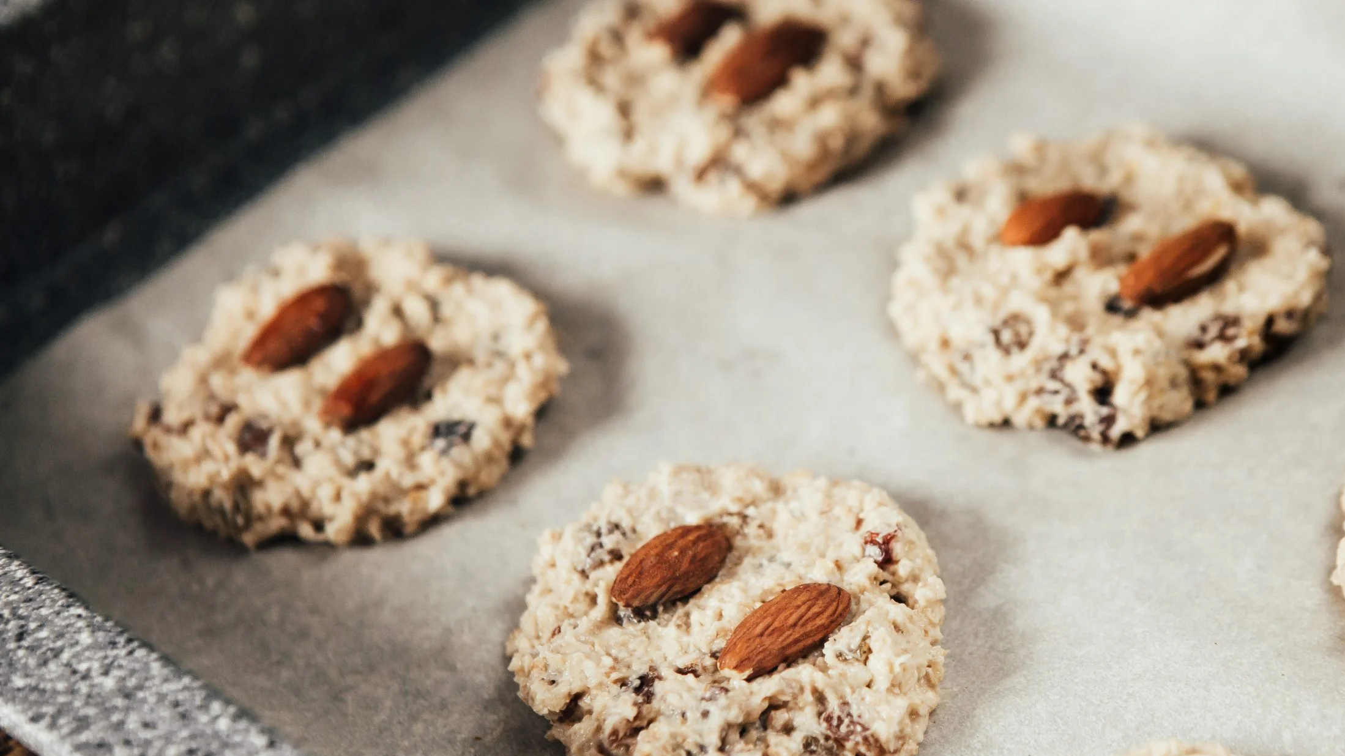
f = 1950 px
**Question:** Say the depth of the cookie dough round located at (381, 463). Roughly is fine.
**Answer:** About 329 mm from the camera.

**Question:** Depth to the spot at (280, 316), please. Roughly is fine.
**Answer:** I'd estimate 346 mm.

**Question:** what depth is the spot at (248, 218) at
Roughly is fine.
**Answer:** Roughly 384 mm.

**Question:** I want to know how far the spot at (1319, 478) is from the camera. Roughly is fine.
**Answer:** Roughly 313 mm.

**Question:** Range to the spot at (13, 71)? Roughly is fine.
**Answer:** The spot at (13, 71) sits about 345 mm away.

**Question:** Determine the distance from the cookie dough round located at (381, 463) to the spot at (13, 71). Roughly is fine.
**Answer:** ~99 mm

